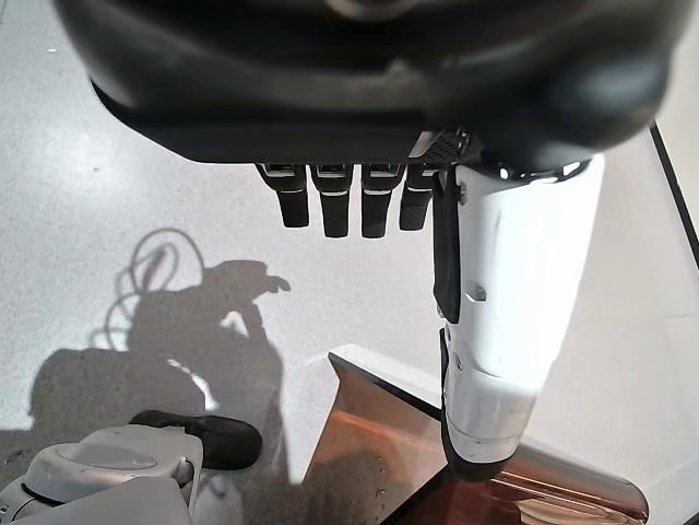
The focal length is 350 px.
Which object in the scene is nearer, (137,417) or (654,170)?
(137,417)

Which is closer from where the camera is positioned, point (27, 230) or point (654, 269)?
point (27, 230)

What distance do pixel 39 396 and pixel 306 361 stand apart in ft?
1.152

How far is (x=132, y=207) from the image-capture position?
20.74 inches

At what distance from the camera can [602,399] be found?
0.901 m

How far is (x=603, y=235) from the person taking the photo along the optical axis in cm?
102.4

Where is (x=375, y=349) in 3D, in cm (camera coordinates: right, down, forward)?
(3.1, 17.2, 66.5)

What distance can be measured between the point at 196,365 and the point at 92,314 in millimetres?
154

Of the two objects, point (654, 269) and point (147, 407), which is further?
point (654, 269)

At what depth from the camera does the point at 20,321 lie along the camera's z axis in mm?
450

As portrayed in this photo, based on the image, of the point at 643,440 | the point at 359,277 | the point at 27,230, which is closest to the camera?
the point at 27,230

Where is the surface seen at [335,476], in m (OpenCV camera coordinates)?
(-0.039, 0.364, 0.592)

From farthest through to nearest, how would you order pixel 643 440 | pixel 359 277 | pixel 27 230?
pixel 643 440, pixel 359 277, pixel 27 230

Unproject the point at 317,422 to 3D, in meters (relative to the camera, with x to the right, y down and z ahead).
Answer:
(-0.070, 0.275, 0.593)

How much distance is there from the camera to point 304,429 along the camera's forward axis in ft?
1.909

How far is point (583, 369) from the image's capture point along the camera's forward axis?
2.919ft

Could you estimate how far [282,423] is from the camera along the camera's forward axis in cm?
56.8

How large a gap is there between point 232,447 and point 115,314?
249mm

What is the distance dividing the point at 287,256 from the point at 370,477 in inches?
16.22

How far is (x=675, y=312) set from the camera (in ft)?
3.651

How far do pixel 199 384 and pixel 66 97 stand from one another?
1.523ft

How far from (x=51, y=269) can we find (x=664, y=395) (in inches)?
57.38

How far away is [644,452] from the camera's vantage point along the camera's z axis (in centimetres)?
93.7
